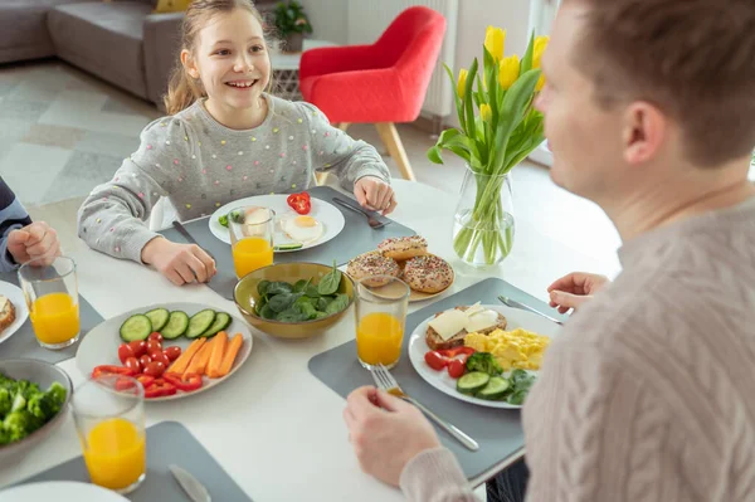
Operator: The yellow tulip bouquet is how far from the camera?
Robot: Close to 1.9 m.
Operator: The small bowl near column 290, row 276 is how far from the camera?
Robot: Close to 1.9 m.
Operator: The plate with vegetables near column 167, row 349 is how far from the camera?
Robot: Close to 1.7 m.
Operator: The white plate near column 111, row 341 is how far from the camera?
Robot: Close to 1.7 m.
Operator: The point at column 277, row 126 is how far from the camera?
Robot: Close to 2.4 m.
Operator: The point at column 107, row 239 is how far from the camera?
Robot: Close to 2.0 m.
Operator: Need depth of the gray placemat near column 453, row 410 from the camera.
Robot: Looks like 1.6 m.
